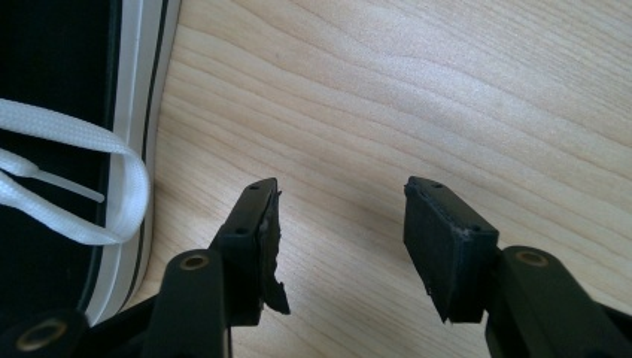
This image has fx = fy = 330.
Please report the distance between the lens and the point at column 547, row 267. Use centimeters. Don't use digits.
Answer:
Six centimetres
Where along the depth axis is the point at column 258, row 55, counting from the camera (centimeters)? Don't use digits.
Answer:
Thirteen centimetres
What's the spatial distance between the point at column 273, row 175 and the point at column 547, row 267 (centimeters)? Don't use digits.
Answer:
Ten centimetres
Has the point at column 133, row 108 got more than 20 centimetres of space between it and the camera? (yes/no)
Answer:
No
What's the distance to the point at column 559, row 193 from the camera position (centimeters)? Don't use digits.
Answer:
Twelve centimetres
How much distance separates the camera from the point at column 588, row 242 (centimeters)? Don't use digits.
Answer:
Twelve centimetres
